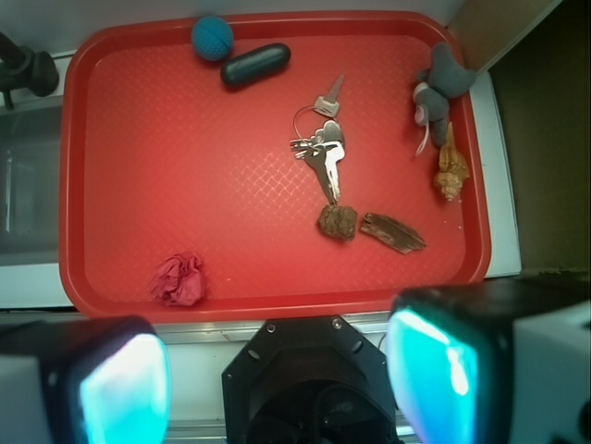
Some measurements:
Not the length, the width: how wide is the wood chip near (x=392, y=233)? about 2.5 cm
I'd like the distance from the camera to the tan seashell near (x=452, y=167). about 28.1 cm
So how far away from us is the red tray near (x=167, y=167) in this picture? about 30.7 cm
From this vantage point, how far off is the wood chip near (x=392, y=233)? about 28.7 cm
